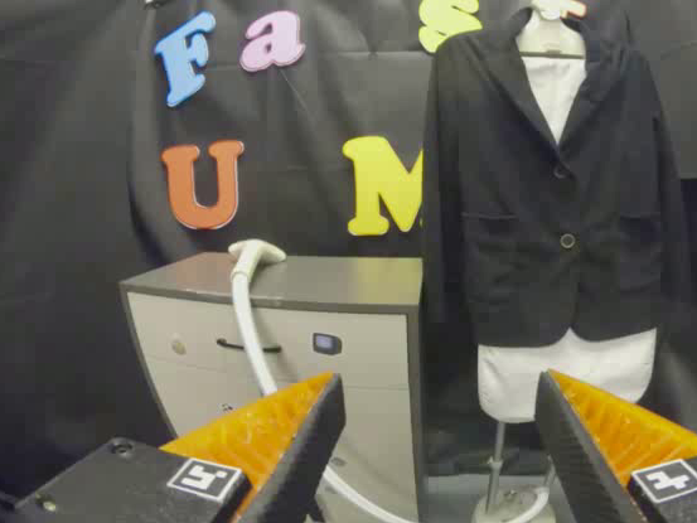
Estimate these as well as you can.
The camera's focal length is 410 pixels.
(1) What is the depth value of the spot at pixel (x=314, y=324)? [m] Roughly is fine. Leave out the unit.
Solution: 0.58
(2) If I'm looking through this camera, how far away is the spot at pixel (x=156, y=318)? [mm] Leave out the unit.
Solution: 655
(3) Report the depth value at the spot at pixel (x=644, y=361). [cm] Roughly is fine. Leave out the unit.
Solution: 56
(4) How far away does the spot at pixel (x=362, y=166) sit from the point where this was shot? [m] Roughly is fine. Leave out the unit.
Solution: 1.10
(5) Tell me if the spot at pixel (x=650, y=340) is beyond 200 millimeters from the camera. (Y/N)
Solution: Y
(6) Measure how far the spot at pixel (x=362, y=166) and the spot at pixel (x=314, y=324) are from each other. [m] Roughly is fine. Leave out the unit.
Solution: 0.66
